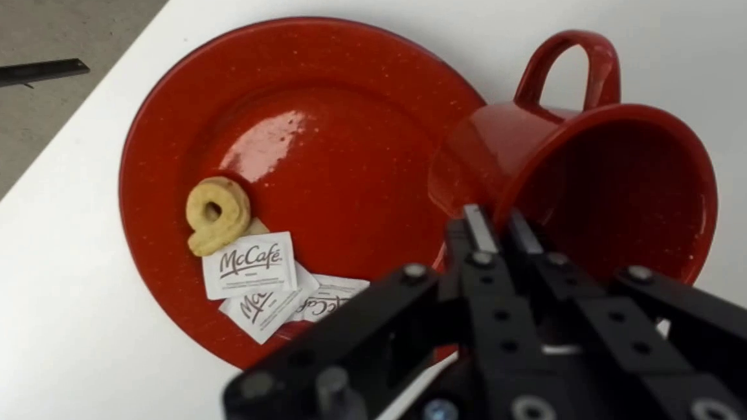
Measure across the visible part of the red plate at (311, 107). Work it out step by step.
Actual size ≈ 18.2 cm
Opposite edges: (226, 34), (362, 278)
Apparent size = √((362 - 226)² + (278 - 34)²) = 279 px
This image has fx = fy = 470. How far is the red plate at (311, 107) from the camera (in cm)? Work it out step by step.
Distance from the camera = focal length × actual size / apparent size = 470 × 18.2 / 279 = 30.7 cm
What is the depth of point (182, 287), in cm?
34.0
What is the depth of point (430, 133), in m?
0.292
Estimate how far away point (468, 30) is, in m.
0.288
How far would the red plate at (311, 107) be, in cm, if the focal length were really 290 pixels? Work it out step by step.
Distance from the camera = focal length × actual size / apparent size = 290 × 18.2 / 279 = 18.9 cm
